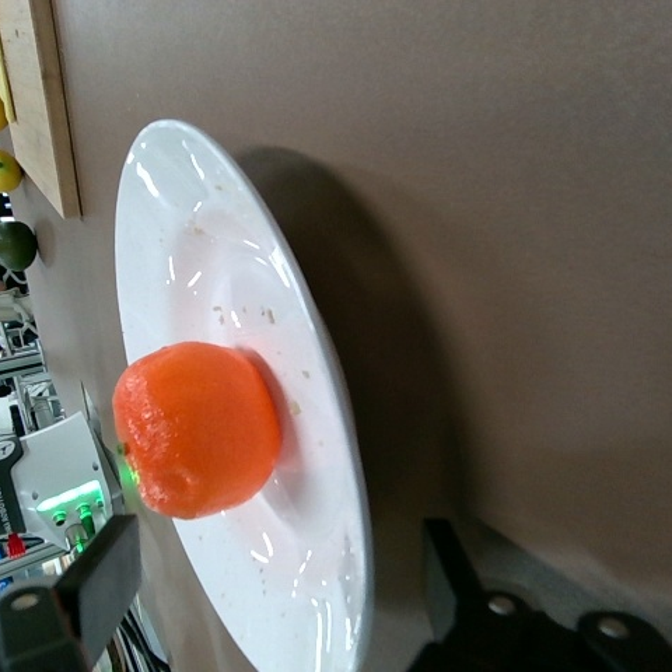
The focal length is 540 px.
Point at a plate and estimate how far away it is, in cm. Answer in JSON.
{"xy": [209, 272], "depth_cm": 23.2}
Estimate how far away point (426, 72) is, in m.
0.123
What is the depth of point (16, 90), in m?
0.585
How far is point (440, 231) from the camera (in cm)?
12.9
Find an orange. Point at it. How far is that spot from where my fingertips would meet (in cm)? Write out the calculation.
Where the fingertips would meet: pixel (284, 535), depth ≈ 16.4 cm
Orange: pixel (196, 420), depth ≈ 19.2 cm
Forward = object depth − fingertip depth = 19.2 − 16.4 = 2.8 cm
Right of the fingertips ≈ -3.3 cm
Down from the fingertips ≈ -3.0 cm
Total distance = √(forward² + right² + down²) = √(2.8² + (-3.3)² + (-3.0)²) = 5.3 cm
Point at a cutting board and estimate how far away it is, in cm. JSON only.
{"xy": [41, 129], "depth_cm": 50.4}
